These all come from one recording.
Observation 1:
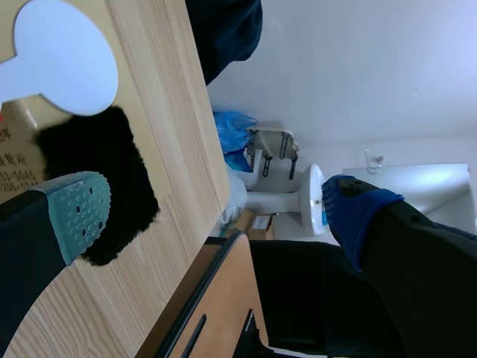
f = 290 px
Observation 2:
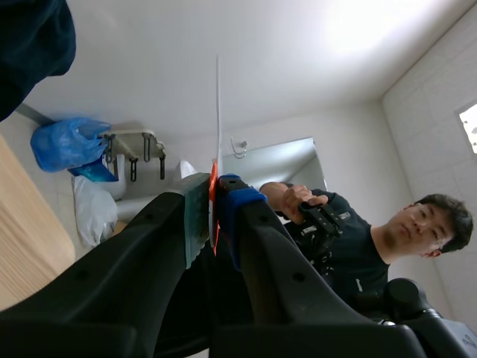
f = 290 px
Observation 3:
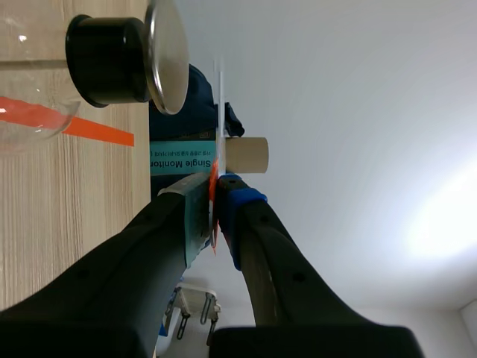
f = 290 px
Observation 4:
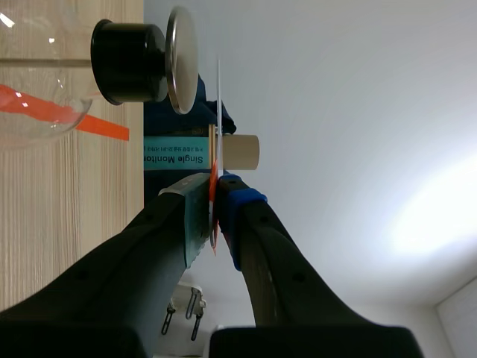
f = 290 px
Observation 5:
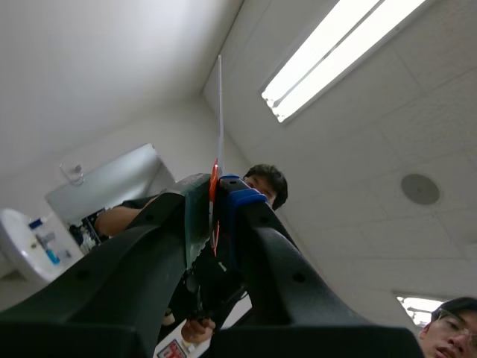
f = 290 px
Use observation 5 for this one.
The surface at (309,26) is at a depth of 58.5 inches.
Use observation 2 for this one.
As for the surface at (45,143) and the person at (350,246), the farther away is the surface at (45,143).
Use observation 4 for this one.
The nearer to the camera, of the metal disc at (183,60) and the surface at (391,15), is the metal disc at (183,60).
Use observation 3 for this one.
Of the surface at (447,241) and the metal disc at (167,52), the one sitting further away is the surface at (447,241).
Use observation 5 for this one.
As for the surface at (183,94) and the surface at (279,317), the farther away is the surface at (183,94).
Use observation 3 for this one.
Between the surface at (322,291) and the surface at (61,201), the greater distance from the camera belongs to the surface at (61,201).
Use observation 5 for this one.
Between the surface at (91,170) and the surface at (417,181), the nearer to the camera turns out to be the surface at (417,181).
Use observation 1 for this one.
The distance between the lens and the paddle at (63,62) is 6.9 inches.
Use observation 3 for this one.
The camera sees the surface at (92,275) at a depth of 2.5 inches.
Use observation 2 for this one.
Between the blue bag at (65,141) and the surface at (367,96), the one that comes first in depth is the blue bag at (65,141).
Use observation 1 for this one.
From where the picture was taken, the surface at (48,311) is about 10.5 inches away.
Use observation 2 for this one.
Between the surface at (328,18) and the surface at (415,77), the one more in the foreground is the surface at (328,18).
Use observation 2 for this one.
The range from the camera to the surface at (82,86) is 58.6 inches.
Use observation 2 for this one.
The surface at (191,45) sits 54.1 inches from the camera.
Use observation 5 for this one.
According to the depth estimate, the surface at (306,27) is 59.0 inches from the camera.
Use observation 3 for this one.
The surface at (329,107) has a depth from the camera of 40.7 inches.
